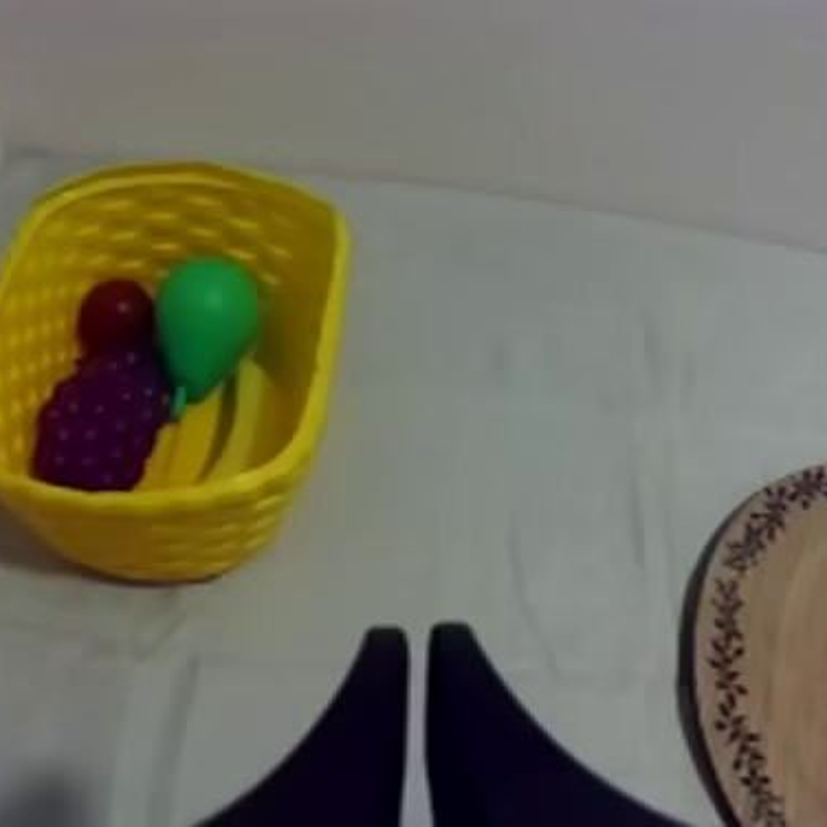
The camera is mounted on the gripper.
To touch the small red fruit at (113, 313) and then the banana, should the gripper travel to the left or right?
Answer: right
Would a person facing the camera see the banana to the left of the small red fruit at (113, 313)?
Answer: yes
Suppose the green pear gets bumped leftward in the photo. Does that move it toward the centre?
Answer: no
Is the left half of the image free of the green pear?
Answer: no
